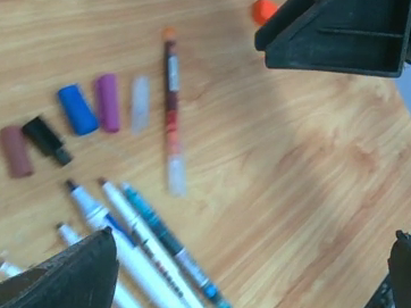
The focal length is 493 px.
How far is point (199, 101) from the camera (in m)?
0.41
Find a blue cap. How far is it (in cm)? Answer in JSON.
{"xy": [77, 109], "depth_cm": 31.6}
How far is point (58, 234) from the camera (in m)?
0.29
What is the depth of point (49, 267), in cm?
11.0
